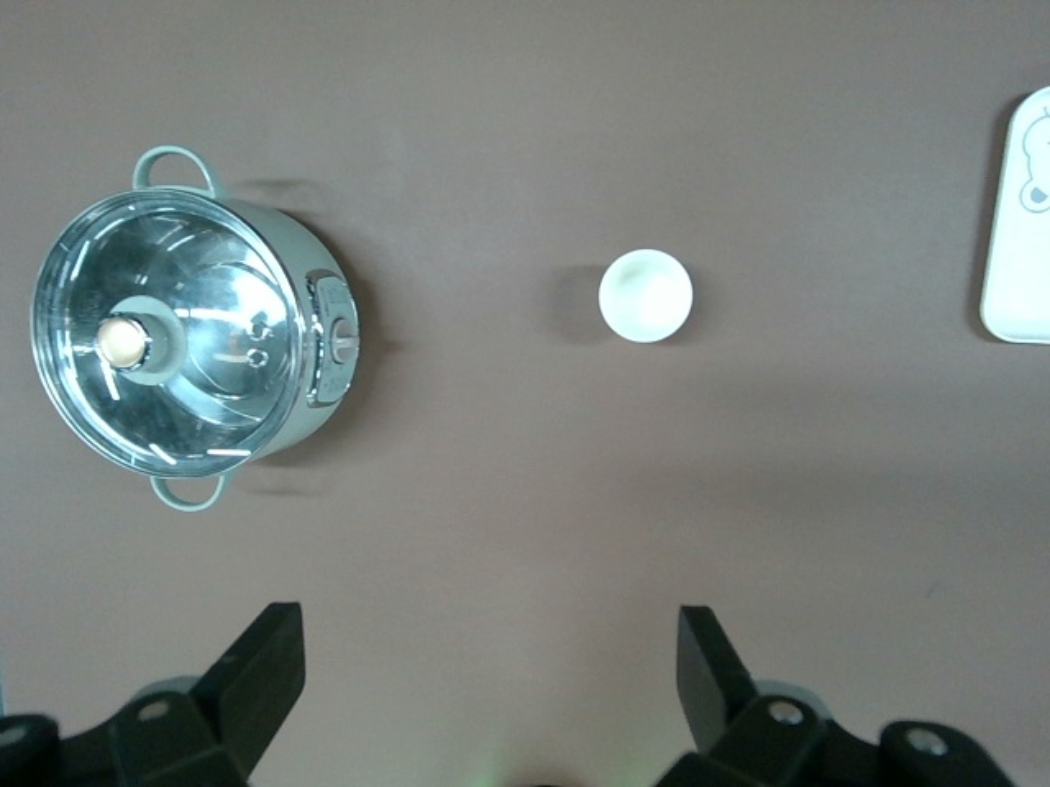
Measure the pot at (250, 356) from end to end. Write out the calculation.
True size ~ 26.6 cm
Endpoints: (82, 438), (297, 223)
Size in pixels = sqrt((297 - 82)**2 + (438 - 223)**2) = 304 px
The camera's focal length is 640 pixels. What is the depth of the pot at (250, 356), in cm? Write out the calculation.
Depth = focal length * true size / size in pixels = 640 * 26.6 / 304 = 56.0 cm
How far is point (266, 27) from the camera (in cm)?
60.9
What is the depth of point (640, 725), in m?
0.682
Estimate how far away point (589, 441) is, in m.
0.641
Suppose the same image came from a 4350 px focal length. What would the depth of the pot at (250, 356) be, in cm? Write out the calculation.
Depth = focal length * true size / size in pixels = 4350 * 26.6 / 304 = 380.6 cm
